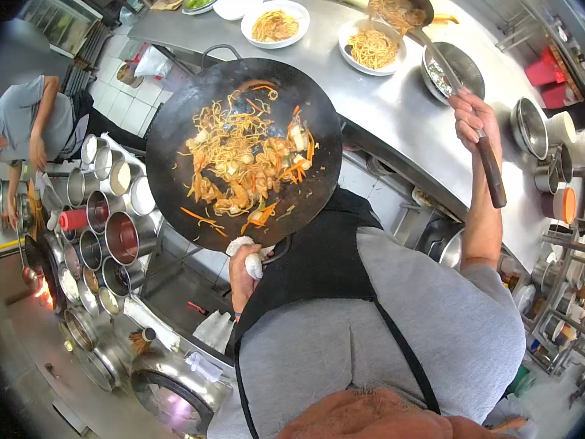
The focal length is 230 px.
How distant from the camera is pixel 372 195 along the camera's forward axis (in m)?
1.352

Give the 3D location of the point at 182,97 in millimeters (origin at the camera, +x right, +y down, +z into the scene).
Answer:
(-272, -292, 443)

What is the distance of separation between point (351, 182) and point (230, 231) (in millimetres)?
1056

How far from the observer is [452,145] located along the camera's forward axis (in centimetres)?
51.1

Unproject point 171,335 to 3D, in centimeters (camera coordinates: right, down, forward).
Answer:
(-43.2, 41.4, 63.8)

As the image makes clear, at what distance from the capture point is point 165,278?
1.034m

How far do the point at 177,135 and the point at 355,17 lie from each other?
612 mm

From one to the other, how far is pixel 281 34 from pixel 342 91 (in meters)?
0.245

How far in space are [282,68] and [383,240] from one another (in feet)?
1.417

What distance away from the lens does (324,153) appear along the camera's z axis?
46.7 cm

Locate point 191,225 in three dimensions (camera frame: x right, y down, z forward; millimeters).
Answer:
(-221, 14, 457)

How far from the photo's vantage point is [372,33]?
1.467 ft

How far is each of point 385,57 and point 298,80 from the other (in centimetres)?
27.1

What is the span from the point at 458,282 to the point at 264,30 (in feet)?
2.378

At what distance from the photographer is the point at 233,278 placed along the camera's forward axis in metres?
0.400

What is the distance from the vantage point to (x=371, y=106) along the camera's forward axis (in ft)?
1.734

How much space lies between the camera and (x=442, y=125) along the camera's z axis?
0.509m

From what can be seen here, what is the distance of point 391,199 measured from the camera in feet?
4.405
